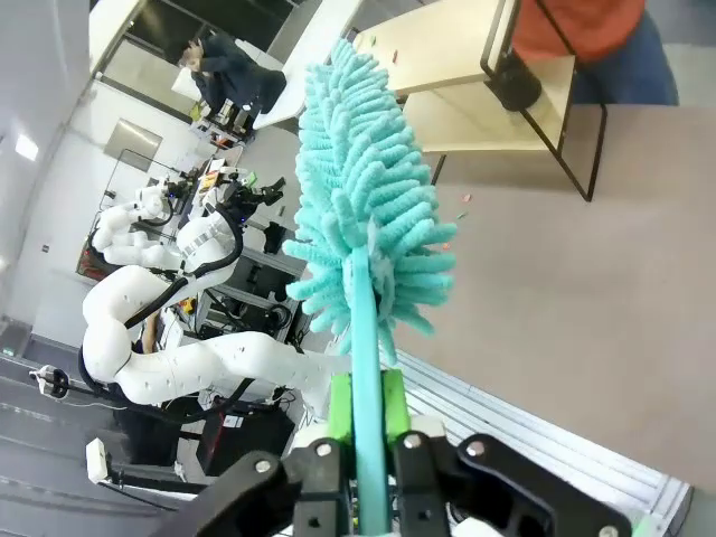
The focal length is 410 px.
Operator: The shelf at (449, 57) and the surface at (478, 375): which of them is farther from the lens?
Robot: the surface at (478, 375)
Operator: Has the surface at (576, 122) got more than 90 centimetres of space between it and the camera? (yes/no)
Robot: No.
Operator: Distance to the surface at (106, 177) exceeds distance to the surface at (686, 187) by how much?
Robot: 447.9 centimetres farther.
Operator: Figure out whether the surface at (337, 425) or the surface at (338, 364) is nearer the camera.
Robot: That would be the surface at (337, 425).
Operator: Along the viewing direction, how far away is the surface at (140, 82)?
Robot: It's 484.0 centimetres away.
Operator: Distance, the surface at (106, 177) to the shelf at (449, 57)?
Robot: The distance is about 597.5 centimetres.
